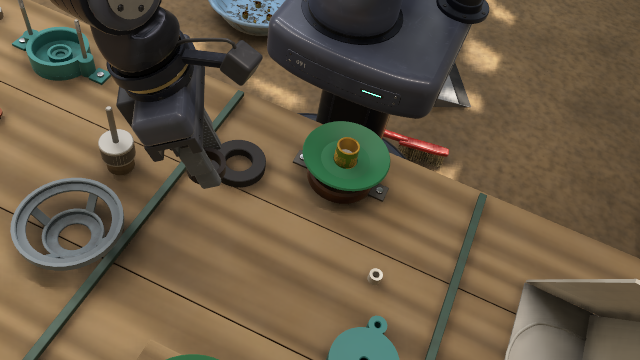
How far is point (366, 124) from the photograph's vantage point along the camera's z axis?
1.329 metres

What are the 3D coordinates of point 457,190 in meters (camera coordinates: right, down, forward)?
(0.188, 0.014, 0.785)

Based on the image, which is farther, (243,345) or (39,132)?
(39,132)

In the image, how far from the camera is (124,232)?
667 mm

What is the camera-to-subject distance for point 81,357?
22.99 inches

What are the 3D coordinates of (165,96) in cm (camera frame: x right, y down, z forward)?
(-13.1, -7.1, 48.6)

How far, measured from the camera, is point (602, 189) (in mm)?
1915

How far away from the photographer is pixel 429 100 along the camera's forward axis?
86.0 centimetres

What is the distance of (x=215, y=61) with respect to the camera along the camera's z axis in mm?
471

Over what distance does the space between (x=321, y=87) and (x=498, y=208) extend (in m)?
0.326

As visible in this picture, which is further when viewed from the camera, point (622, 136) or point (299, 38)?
point (622, 136)

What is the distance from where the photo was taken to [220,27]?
2.137 m

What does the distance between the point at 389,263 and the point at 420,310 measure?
0.068 metres

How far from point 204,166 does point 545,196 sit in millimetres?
1553

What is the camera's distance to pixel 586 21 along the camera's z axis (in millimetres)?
2496

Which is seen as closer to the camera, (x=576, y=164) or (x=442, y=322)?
(x=442, y=322)

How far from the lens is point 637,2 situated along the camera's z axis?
2.647 meters

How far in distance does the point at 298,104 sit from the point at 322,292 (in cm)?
134.9

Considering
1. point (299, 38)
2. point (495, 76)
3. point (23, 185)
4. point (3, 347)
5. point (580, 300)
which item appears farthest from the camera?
point (495, 76)

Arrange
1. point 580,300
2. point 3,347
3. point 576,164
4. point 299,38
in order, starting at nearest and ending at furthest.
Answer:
point 3,347 < point 580,300 < point 299,38 < point 576,164

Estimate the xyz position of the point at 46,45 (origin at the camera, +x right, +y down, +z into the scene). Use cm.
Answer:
(-39.5, -19.4, 82.9)

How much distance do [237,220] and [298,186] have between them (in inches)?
3.74

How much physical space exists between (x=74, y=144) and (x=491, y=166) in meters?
1.465
